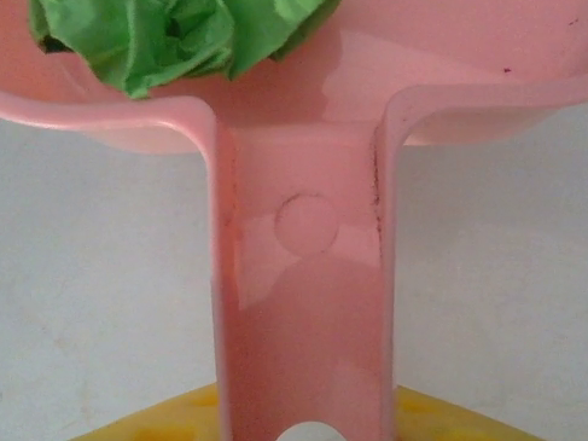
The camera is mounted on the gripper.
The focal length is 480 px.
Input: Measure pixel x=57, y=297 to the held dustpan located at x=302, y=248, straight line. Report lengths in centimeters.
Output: 13.8
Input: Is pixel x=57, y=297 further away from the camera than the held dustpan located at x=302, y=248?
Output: Yep.
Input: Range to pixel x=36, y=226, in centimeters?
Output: 18.1
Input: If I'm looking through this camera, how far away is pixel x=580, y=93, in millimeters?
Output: 64
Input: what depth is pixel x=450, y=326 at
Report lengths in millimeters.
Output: 151
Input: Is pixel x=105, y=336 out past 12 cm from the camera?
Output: Yep.
